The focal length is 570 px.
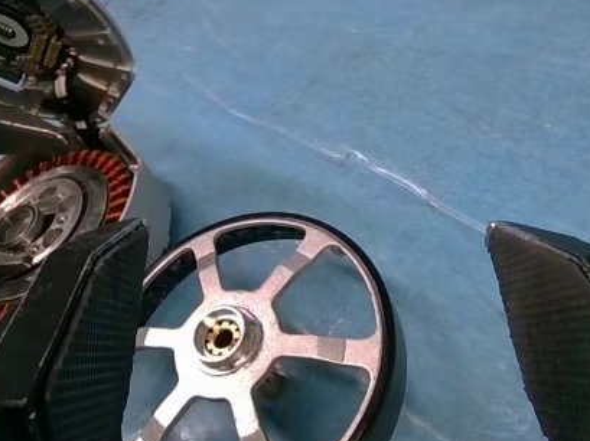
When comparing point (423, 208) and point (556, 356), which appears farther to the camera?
point (423, 208)

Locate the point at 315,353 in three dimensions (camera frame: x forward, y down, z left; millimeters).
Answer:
(144, 33, -5)

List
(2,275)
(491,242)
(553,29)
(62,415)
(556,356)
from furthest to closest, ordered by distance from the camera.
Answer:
(553,29) → (2,275) → (491,242) → (556,356) → (62,415)

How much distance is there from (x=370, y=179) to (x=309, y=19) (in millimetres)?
117

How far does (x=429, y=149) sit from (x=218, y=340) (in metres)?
0.11

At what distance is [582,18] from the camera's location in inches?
8.87

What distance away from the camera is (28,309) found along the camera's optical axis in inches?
2.73

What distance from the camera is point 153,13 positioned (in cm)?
34.5

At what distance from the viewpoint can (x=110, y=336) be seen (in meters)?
0.08

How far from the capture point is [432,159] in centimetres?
20.6

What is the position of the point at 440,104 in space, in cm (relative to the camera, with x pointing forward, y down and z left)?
(22.1, -4.5, -5.6)

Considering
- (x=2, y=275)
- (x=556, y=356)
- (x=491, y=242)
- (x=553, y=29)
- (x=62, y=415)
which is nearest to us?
(x=62, y=415)

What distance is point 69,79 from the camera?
19.5 cm

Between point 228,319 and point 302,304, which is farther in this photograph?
point 302,304

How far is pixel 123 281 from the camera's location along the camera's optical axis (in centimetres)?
8.8

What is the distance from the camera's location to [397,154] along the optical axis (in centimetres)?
21.3

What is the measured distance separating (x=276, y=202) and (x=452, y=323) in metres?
0.08

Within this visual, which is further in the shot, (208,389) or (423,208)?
(423,208)

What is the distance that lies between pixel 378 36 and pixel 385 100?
0.145ft

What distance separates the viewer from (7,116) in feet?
0.66

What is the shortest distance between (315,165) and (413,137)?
38 millimetres

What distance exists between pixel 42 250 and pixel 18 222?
0.88 inches

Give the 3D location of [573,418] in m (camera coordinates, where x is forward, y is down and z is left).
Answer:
(0.082, 0.027, -0.038)
